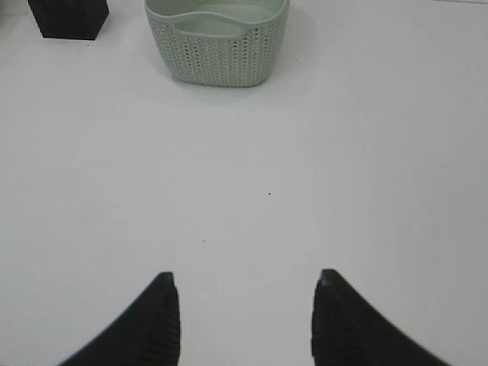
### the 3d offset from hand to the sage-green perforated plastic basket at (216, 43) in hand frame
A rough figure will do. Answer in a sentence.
The move is 2 centimeters to the left, 3 centimeters up and 38 centimeters forward.

